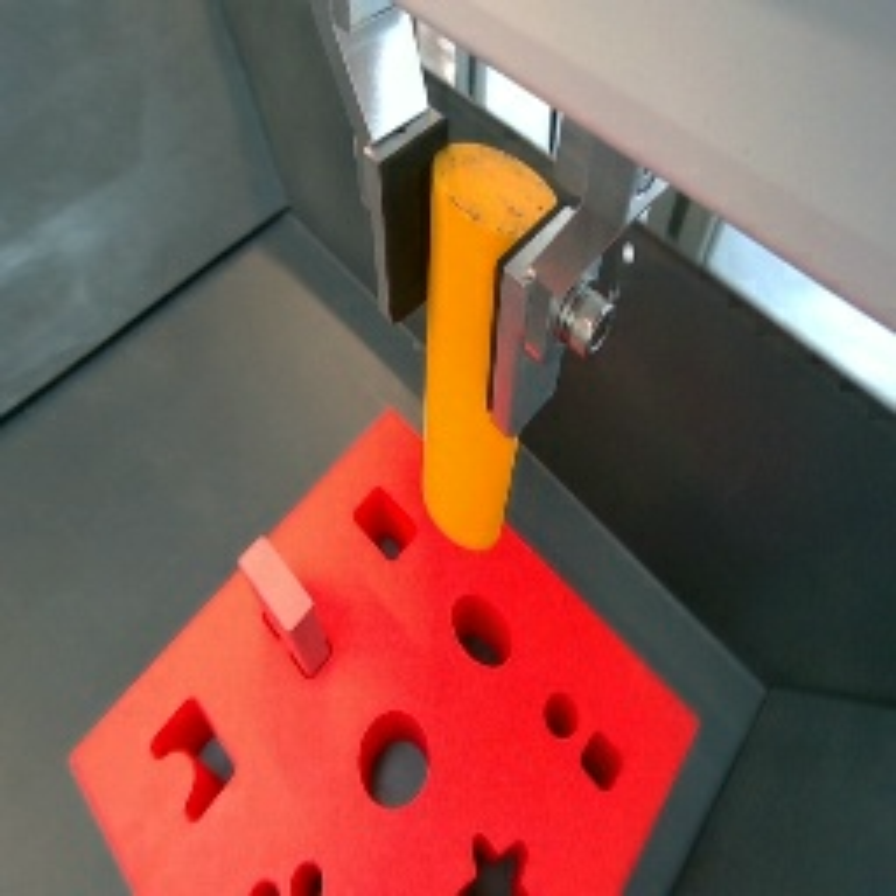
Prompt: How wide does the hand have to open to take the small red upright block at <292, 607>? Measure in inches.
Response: I'd say 0.9 inches.

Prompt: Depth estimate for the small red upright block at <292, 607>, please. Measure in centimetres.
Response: I'd say 25.5 centimetres.

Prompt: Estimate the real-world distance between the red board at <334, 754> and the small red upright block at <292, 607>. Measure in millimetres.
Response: Roughly 66 millimetres in a straight line.

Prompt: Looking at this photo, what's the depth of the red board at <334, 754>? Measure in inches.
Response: It's roughly 10.8 inches from the lens.

